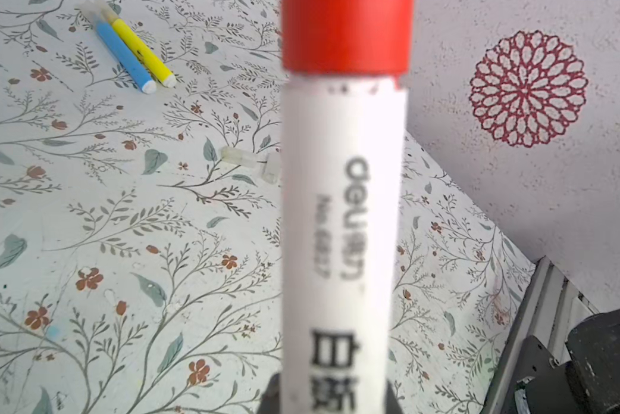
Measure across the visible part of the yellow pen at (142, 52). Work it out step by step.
Actual size ≈ 13.5 cm
Edge pixels: (95, 1), (173, 86)
Size in the image = √((173 - 95)² + (86 - 1)²) = 115 px
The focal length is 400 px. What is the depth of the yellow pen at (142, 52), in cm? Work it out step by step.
Depth = focal length · actual size / size in the image = 400 · 13.5 / 115 = 47.0 cm
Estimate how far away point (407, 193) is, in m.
0.571
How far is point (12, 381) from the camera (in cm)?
22.3
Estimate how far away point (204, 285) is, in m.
0.320
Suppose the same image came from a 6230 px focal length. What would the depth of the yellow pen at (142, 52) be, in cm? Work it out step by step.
Depth = focal length · actual size / size in the image = 6230 · 13.5 / 115 = 731.3 cm
